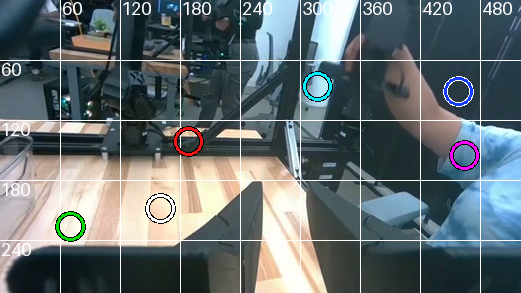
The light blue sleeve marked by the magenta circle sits 19.9 inches from the camera.
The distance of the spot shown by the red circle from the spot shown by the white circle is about 8.9 inches.
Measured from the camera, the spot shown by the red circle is 25.4 inches away.
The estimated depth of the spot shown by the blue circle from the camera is 71.6 inches.
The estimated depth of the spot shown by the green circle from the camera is 15.1 inches.
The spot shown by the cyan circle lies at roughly 147.2 inches from the camera.
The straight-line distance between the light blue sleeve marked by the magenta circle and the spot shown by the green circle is 27.2 inches.
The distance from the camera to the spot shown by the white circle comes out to 17.9 inches.
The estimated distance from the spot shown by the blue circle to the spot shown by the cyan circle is 81.3 inches.
